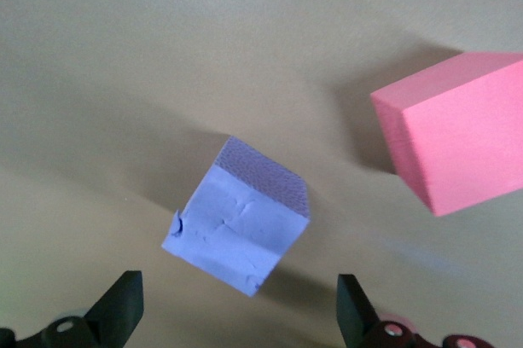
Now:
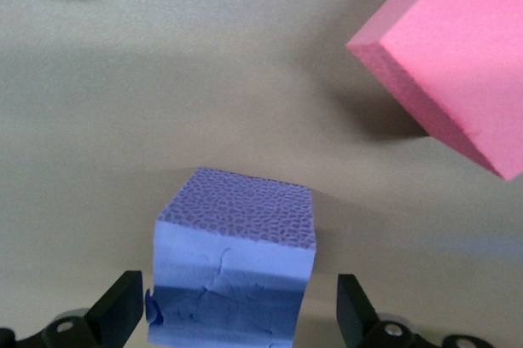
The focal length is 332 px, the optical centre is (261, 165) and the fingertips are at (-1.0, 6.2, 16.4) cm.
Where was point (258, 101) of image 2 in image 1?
[294, 106]
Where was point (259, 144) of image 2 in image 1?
[281, 136]
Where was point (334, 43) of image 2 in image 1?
[362, 89]
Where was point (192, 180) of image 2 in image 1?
[229, 144]
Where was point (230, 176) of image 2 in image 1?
[253, 151]
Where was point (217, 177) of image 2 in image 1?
[244, 148]
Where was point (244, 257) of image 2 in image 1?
[261, 209]
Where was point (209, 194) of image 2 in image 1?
[242, 158]
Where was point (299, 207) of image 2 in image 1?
[299, 191]
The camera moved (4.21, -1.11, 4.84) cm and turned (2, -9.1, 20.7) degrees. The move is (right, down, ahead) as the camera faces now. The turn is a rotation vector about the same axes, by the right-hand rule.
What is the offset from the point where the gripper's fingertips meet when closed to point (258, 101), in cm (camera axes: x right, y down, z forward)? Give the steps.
Match in image 1: (294, 106)
Lens distortion: small
Corrected for the turn = (294, 106) rotated by (-2, 9.1, -20.7) degrees = (325, 99)
Parallax in x = 325 - 258 = 67 px
Pixels from centre = 325 - 261 = 64 px
Depth = (focal length * move right - pixels from centre * move ahead) / parallax = (332 * 4.21 - 64 * 4.84) / 67 = (1397.72 - 309.76) / 67 = 1087.96 / 67 = 16.2 cm
Right of the camera = (x - centre x) * depth / focal length = (258 - 261) * 16.2 / 332 = -0.1 cm
Down from the camera = (y - centre y) * depth / focal length = (101 - 165) * 16.2 / 332 = -3.1 cm
From the fingertips = (right, down, depth) - fingertips = (-0.1, -3.1, 16.2) - (-1.0, 6.2, 16.4) = (0.9, -9.3, -0.2) cm
Between the fingers? no
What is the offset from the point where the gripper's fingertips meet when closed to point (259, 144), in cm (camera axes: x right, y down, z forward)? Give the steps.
Match in image 1: (281, 136)
Lens distortion: small
Corrected for the turn = (281, 136) rotated by (-2, 9.1, -20.7) degrees = (324, 132)
Parallax in x = 324 - 259 = 65 px
Pixels from centre = 324 - 261 = 63 px
Depth = (focal length * move right - pixels from centre * move ahead) / parallax = (332 * 4.21 - 63 * 4.84) / 65 = (1397.72 - 304.92) / 65 = 1092.8 / 65 = 16.8 cm
Right of the camera = (x - centre x) * depth / focal length = (259 - 261) * 16.8 / 332 = -0.1 cm
Down from the camera = (y - centre y) * depth / focal length = (144 - 165) * 16.8 / 332 = -1.1 cm
From the fingertips = (right, down, depth) - fingertips = (-0.1, -1.1, 16.8) - (-1.0, 6.2, 16.4) = (0.9, -7.3, 0.4) cm
Between the fingers? no
